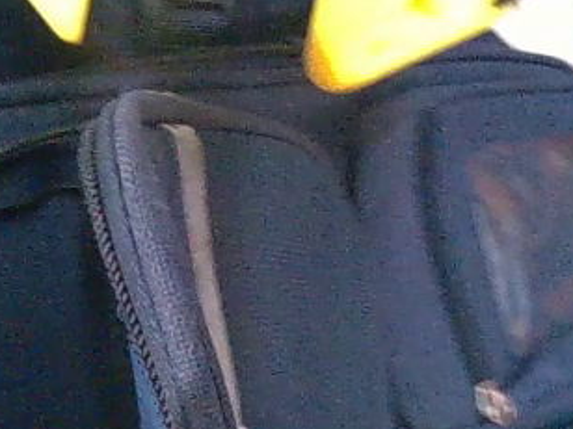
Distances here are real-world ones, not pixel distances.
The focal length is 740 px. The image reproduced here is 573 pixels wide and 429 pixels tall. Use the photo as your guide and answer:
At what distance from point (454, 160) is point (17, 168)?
6.63 inches

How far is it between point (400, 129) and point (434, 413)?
0.10 m

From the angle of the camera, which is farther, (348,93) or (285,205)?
(348,93)

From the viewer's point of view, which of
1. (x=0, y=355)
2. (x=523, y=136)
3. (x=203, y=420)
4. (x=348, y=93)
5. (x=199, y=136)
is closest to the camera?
(x=203, y=420)

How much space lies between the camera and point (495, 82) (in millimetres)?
289

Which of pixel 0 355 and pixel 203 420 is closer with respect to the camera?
pixel 203 420

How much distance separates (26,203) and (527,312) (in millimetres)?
201

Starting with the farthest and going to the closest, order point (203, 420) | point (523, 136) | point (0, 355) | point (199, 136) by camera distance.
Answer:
1. point (523, 136)
2. point (199, 136)
3. point (0, 355)
4. point (203, 420)

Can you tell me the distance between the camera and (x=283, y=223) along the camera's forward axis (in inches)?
6.99

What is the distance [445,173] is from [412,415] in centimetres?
8.6

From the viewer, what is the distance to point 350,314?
0.20 meters

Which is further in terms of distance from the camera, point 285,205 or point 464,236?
point 464,236

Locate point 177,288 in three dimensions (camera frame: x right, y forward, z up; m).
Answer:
(-0.015, 0.103, -0.011)

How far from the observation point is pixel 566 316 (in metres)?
0.29

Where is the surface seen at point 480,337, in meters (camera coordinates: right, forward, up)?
(0.068, 0.263, -0.043)

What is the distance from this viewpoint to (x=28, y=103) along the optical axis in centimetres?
16.1

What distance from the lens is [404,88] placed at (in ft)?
0.86

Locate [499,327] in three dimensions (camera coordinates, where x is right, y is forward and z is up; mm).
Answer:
(76, 270, -41)

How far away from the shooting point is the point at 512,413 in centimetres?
26.6

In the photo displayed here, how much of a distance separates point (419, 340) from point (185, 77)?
0.377 ft

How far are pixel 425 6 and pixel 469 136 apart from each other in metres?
0.14

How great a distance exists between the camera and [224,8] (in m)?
0.24

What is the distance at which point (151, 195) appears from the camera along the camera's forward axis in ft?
0.35
